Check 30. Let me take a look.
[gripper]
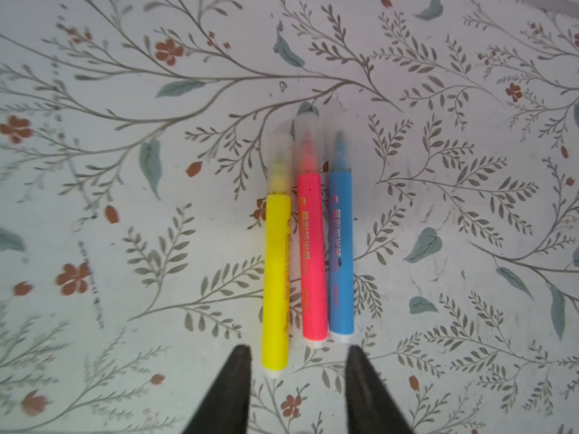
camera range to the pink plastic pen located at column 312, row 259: 165 millimeters
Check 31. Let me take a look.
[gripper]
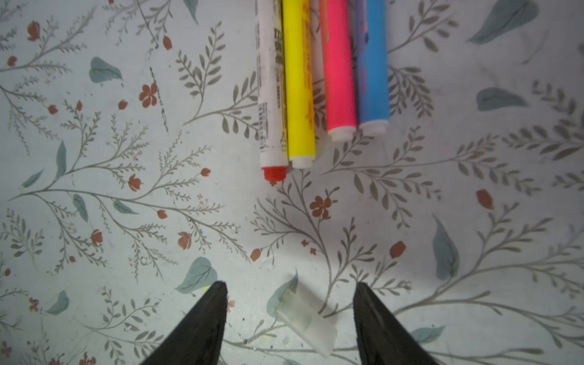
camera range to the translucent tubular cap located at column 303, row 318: 126 millimeters
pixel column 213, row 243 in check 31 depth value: 138 millimeters
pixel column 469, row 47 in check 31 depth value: 107 millimeters
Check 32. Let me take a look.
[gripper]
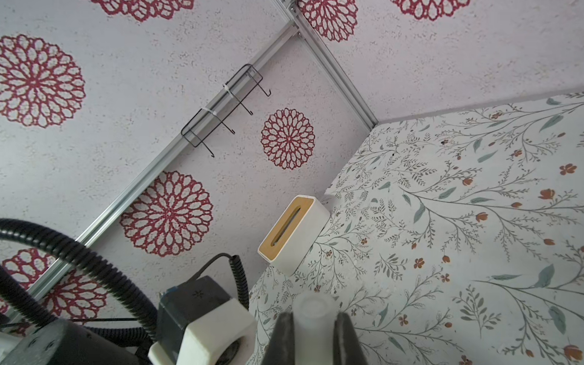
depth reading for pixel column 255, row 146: 738 millimeters
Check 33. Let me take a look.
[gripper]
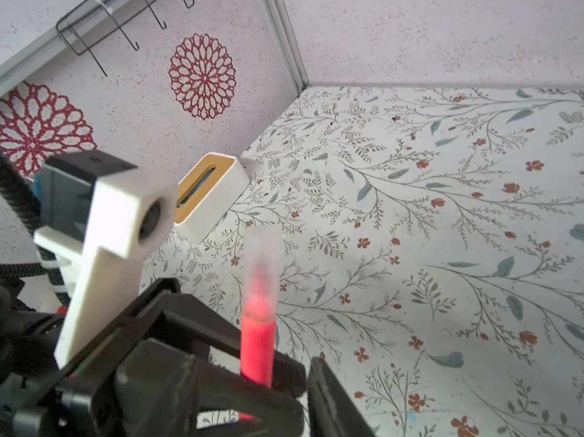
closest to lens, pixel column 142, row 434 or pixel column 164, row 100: Pixel column 142, row 434
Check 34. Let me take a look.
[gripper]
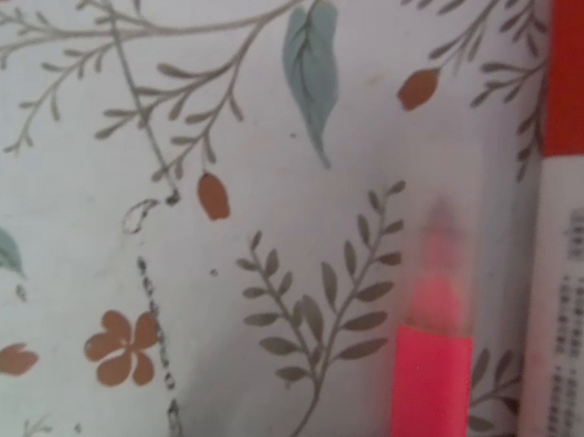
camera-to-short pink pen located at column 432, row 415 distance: 89 millimeters
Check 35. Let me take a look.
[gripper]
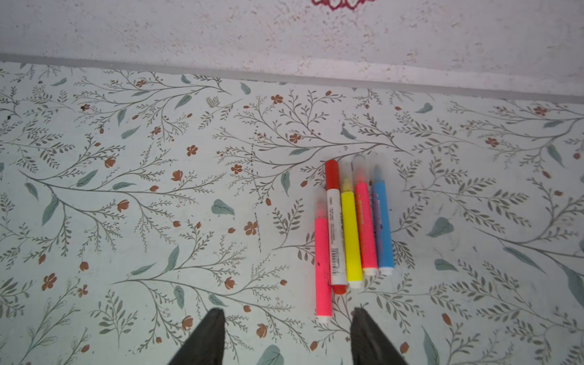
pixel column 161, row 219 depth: 290 millimeters
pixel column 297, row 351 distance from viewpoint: 224 millimeters
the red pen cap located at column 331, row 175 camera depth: 291 millimeters
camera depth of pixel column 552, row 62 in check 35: 341 millimeters
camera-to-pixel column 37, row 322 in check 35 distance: 245 millimeters
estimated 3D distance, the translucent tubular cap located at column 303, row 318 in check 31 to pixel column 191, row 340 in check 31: 81 millimeters
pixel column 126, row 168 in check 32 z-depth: 641 millimeters
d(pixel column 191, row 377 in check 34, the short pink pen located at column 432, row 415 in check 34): 51 millimeters
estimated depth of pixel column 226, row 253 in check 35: 268 millimeters
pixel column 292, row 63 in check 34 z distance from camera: 96 millimeters
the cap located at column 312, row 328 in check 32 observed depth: 86 millimeters
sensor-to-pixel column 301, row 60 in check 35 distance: 402 millimeters
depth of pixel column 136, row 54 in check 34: 93 millimeters
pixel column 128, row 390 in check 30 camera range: 159 millimeters
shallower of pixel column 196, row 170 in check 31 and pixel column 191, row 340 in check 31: Pixel column 191, row 340 in check 31
